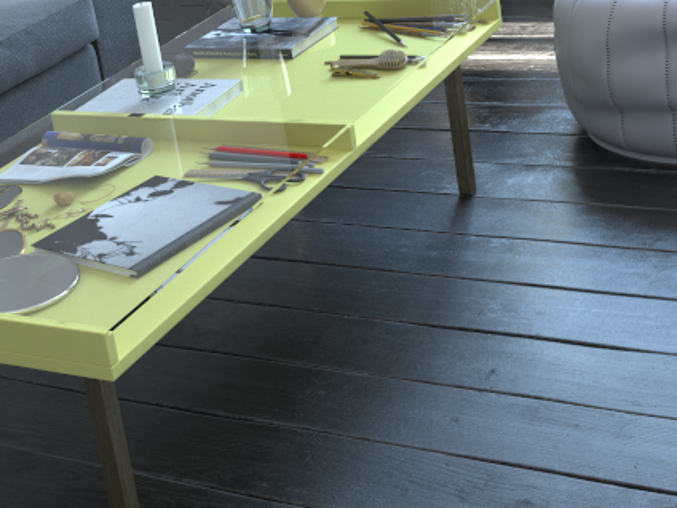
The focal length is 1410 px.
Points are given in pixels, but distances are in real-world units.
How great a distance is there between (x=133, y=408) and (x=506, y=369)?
600mm

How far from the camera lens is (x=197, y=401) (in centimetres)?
233

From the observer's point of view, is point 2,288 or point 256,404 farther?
point 2,288

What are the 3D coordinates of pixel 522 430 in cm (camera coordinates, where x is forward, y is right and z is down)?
(215, 26, 25)

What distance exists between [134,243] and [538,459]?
29.4 ft

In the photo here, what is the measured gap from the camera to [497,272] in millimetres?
2616

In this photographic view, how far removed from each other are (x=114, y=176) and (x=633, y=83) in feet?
28.0

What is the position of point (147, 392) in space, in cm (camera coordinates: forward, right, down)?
(238, -32, 23)

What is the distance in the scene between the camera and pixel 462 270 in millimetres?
2639

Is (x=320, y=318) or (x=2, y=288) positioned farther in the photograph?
(x=2, y=288)

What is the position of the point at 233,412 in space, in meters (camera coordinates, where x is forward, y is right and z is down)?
(2.29, -0.17, 0.25)

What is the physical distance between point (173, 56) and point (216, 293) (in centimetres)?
962

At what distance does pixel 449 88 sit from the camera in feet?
9.33

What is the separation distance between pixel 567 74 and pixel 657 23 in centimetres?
27

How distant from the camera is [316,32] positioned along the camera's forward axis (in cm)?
1085

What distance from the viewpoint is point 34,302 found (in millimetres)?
10854

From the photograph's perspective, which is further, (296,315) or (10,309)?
(10,309)

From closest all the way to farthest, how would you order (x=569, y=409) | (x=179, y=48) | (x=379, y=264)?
1. (x=569, y=409)
2. (x=379, y=264)
3. (x=179, y=48)

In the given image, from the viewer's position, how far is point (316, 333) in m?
2.49

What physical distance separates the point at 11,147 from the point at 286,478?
10188 mm

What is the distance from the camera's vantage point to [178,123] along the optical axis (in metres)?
11.0

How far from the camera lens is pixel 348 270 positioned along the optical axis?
269 cm

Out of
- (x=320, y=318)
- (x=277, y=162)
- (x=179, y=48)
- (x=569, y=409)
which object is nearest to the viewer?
(x=569, y=409)
